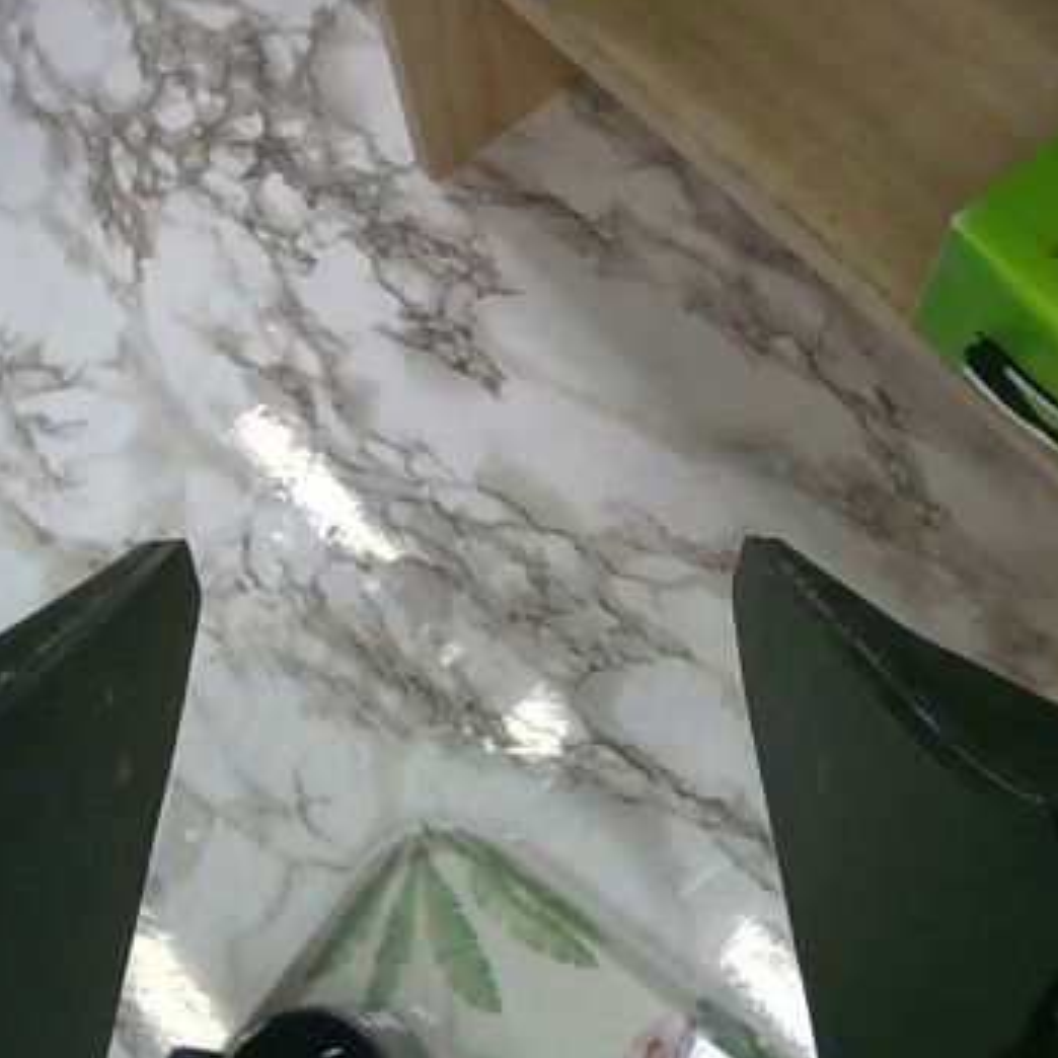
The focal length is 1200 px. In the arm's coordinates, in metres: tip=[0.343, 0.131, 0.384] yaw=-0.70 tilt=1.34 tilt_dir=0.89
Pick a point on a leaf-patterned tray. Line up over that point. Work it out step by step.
Leaf-patterned tray: at (551, 1026)
Going straight down, the gripper lands at: (571, 870)
Error right in the picture ≈ -0.008 m
Error up in the picture ≈ -0.057 m
Picture right, in the arm's axes = (cos(yaw), sin(yaw)) = (cos(-0.70), sin(-0.70)) = (0.765, -0.644)
Picture up, in the arm's axes = (-sin(yaw), cos(yaw)) = (0.644, 0.765)
Move = error right × picture right + error up × picture up = -0.008 × (0.765, -0.644) + (-0.057) × (0.644, 0.765) = (-0.043, -0.038) m
Goal = tip + move = (0.343, 0.131) + (-0.043, -0.038) = (0.300, 0.093) m
Distance to move = √((-0.043)² + (-0.038)²) = 0.057 m
Already lined up (within 0.02 m)? 0.057 ≥ 0.02, so no
